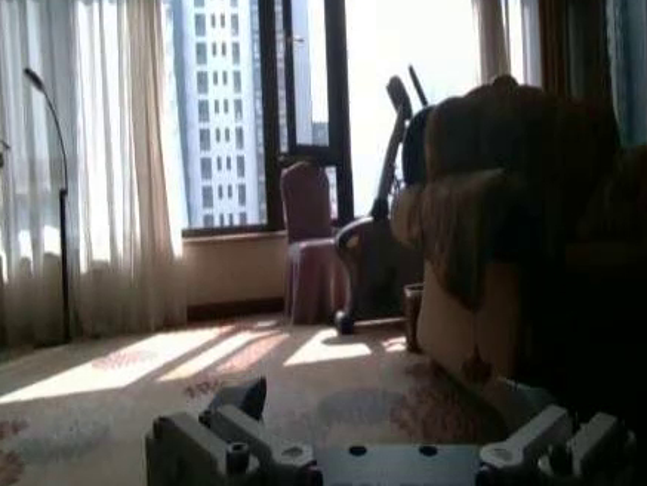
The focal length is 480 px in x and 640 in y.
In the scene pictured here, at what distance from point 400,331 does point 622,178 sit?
4.853 ft

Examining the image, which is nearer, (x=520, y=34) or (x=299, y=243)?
(x=299, y=243)

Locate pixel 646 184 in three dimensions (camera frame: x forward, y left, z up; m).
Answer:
(1.684, -1.195, 0.162)

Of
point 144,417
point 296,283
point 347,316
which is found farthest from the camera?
point 296,283

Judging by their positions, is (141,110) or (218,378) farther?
(141,110)

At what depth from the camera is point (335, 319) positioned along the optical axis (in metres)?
3.098

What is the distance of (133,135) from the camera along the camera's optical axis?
3.544 m

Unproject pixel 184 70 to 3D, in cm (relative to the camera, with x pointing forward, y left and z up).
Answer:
(378.8, 107.1, 100.5)

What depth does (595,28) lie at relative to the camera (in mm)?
3489

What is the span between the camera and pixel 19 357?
9.902 ft

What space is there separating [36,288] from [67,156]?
0.715m

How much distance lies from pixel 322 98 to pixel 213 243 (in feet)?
4.052

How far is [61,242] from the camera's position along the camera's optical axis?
3381mm

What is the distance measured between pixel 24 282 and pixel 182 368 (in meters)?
1.621

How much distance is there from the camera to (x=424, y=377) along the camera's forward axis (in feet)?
6.893

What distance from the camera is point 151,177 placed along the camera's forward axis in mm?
3550

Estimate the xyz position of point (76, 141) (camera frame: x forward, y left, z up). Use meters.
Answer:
(3.491, 1.733, 0.537)

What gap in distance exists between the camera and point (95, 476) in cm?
152.8

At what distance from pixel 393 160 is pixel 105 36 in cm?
217.9

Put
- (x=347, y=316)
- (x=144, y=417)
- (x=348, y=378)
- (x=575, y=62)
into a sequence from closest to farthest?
(x=144, y=417)
(x=348, y=378)
(x=347, y=316)
(x=575, y=62)

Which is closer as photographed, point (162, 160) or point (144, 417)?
point (144, 417)

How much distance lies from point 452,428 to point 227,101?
9.387 ft

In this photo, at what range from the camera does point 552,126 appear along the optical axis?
2.012 meters
